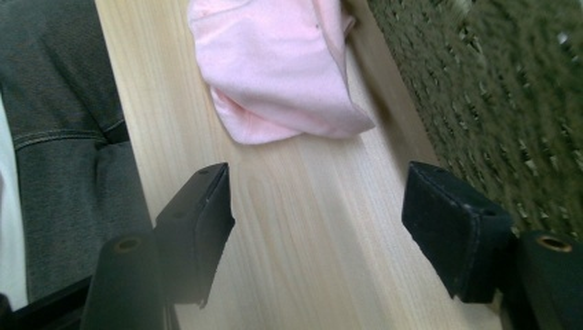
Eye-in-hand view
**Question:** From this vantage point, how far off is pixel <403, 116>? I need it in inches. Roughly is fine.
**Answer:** 7

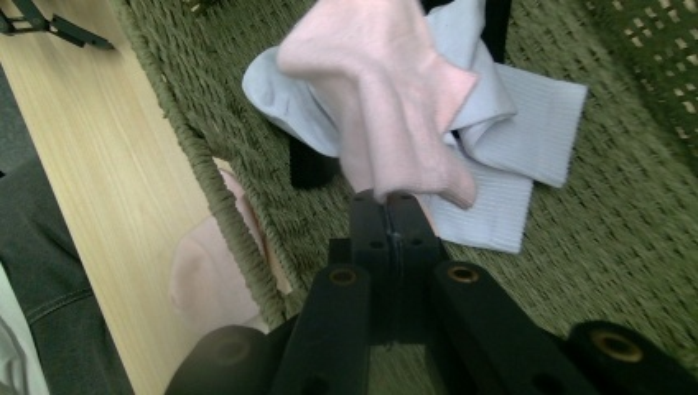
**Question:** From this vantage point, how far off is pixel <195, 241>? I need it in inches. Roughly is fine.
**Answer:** 10

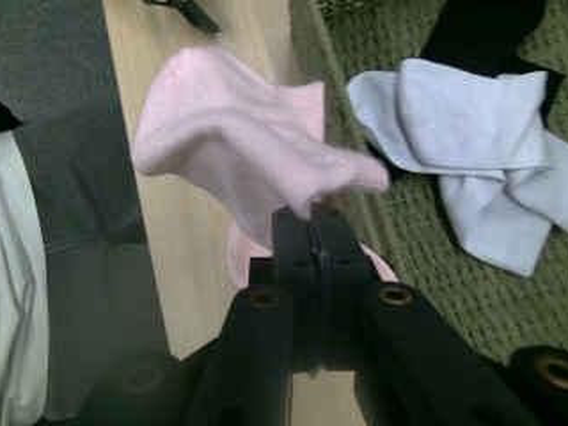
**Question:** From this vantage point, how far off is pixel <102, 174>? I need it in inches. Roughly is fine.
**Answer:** 18

